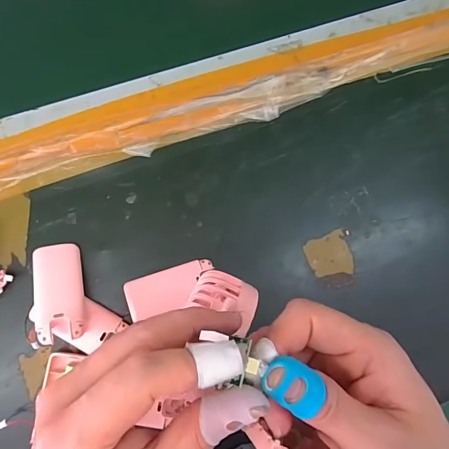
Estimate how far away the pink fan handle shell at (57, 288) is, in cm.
35.7
